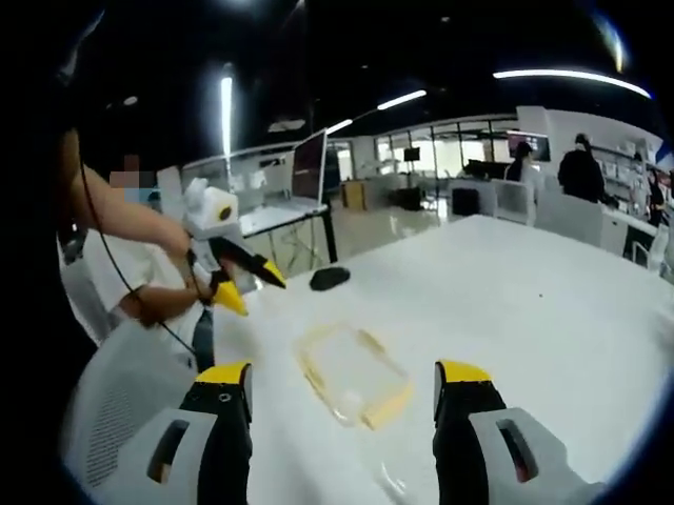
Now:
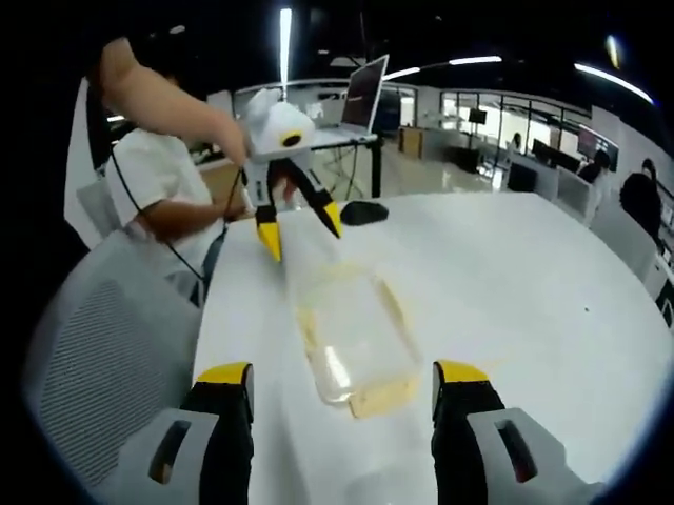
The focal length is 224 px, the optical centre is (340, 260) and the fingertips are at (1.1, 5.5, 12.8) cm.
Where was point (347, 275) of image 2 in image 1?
[329, 331]
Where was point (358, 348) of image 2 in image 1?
[355, 381]
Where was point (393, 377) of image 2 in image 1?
[388, 394]
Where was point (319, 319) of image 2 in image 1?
[318, 368]
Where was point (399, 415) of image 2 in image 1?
[399, 425]
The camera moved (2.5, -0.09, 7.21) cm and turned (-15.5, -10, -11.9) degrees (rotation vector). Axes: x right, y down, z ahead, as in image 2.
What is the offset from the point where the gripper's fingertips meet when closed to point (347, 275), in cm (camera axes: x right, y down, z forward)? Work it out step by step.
Same point in image 1: (329, 331)
Lens distortion: small
Corrected for the turn = (329, 331) rotated by (15.5, 10, 11.9) degrees = (360, 269)
Shift in x = 360 - 347 = 13 px
Pixels from centre = 360 - 340 = 20 px
Depth = (focal length * move right - pixels from centre * move ahead) / shift = (224 * 2.5 - 20 * 7.21) / 13 = (560 - 144.2) / 13 = 415.8 / 13 = 32.0 cm
Right of the camera = (x - centre x) * depth / focal length = (347 - 340) * 32.0 / 224 = 1.0 cm
Down from the camera = (y - centre y) * depth / focal length = (275 - 260) * 32.0 / 224 = 2.1 cm
From the fingertips = (right, down, depth) - fingertips = (1.0, 2.1, 32.0) - (1.1, 5.5, 12.8) = (-0.1, -3.4, 19.2) cm
Between the fingers? no
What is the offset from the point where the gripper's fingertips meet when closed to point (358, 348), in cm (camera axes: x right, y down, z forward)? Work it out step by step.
Same point in image 1: (355, 381)
Lens distortion: too large to triangulate
Depth by eye ≈ 22.2 cm
Right of the camera ≈ 2.0 cm
Down from the camera ≈ 9.4 cm
From the fingertips = (right, down, depth) - fingertips = (2.0, 9.4, 22.2) - (1.1, 5.5, 12.8) = (0.9, 3.9, 9.4) cm
Between the fingers? no
